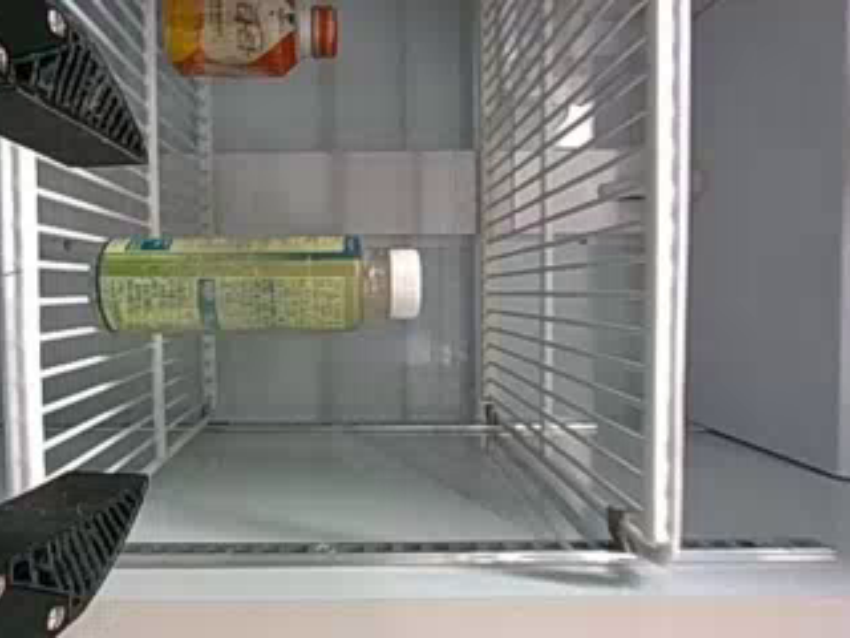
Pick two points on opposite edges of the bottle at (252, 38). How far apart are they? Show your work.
Physical span ≈ 12.6 cm
Opposite edges: (166, 38), (336, 38)
Apparent span = 336 - 166 = 170 px
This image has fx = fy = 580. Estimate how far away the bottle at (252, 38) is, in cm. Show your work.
Depth = focal length × physical span / apparent span = 580 × 12.6 / 170 = 43.0 cm
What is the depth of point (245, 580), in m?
0.268
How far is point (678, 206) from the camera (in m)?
0.243
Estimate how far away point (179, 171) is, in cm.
57.1
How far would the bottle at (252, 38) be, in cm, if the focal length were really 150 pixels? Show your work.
Depth = focal length × physical span / apparent span = 150 × 12.6 / 170 = 11.1 cm
